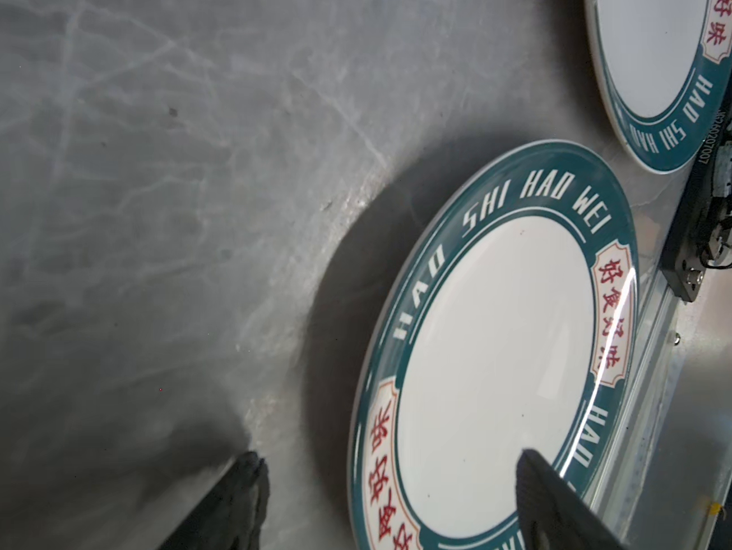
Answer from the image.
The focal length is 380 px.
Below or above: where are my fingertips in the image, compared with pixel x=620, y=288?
In the image, the fingertips are below pixel x=620, y=288.
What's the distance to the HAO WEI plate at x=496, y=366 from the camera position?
That's 6.4 inches.
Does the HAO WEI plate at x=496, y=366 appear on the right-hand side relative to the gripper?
yes
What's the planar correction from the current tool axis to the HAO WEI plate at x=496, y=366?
It's 1.8 inches to the right and 0.9 inches down in the gripper's frame.
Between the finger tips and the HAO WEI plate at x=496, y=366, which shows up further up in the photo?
In the photo, the HAO WEI plate at x=496, y=366 appears further up.
